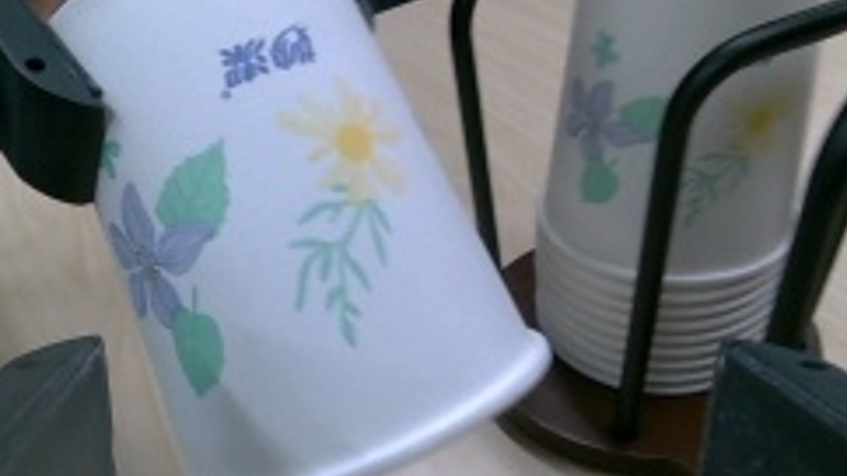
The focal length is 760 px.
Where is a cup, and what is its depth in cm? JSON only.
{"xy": [341, 344], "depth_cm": 11.3}
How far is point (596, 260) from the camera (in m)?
0.207
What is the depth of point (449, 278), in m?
0.119
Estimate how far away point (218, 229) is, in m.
0.115
